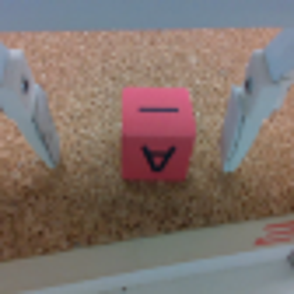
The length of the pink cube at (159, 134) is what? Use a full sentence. In the real world, the longest dimension of the pink cube at (159, 134) is about 47 millimeters.
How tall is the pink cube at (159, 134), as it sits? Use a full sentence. The pink cube at (159, 134) rises 37 millimeters from the table.
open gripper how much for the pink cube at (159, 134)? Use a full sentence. The pink cube at (159, 134) is roughly 32 millimeters across.
